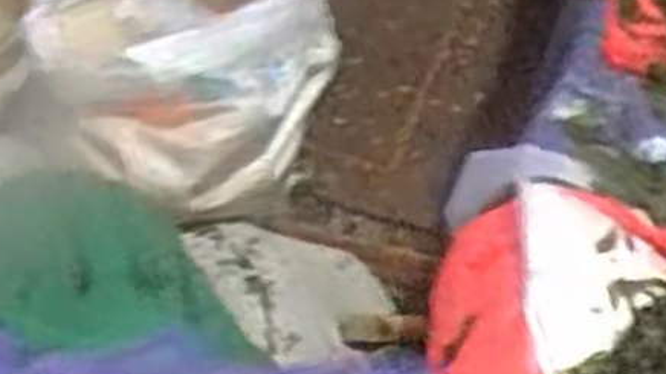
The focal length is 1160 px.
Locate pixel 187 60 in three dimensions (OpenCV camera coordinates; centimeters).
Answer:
(-15.5, -13.5, 123.2)

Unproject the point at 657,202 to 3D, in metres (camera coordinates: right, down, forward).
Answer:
(0.236, 0.011, 0.856)

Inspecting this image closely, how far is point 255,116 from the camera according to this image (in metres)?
1.25

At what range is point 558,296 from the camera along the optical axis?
76.3 centimetres

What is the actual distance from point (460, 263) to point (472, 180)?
9.5cm

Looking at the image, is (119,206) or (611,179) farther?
(119,206)

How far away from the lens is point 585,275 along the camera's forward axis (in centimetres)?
79.1

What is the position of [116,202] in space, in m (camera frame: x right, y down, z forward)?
(-0.236, 0.017, 1.260)

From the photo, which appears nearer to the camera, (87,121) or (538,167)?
(538,167)

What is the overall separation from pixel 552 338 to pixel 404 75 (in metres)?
1.38

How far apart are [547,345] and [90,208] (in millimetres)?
656

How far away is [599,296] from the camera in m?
0.78

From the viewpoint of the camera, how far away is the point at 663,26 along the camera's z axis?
1.00 m

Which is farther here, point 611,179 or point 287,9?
point 287,9

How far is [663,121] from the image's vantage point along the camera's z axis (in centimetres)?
90.3

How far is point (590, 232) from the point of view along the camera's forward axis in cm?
82.4

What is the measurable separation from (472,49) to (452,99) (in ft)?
0.38

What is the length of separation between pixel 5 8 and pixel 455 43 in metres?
0.88

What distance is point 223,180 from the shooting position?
126.4 cm

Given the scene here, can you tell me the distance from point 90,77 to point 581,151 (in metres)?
0.60

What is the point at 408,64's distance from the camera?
211.6cm

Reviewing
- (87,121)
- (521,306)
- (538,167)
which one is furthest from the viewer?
(87,121)

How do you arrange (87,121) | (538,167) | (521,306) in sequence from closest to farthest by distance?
1. (521,306)
2. (538,167)
3. (87,121)
